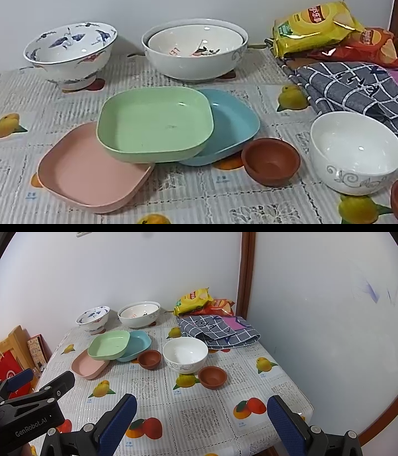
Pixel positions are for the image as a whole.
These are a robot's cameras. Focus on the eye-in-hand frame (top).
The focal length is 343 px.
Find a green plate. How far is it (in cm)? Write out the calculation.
Location: (156, 124)
Endpoints: (96, 126), (213, 123)
Size in the image = √((213 − 96)² + (126 − 123)²) = 117 px
Actual size ≈ 14.7 cm
Distance = focal length × actual size ÷ size in the image = 343 × 14.7 ÷ 117 = 43.1 cm
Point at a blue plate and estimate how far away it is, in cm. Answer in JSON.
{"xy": [231, 126], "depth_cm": 50.1}
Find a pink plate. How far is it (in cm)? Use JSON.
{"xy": [92, 175], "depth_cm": 41.4}
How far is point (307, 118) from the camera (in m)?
0.530
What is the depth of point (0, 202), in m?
0.377
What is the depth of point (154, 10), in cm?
67.5
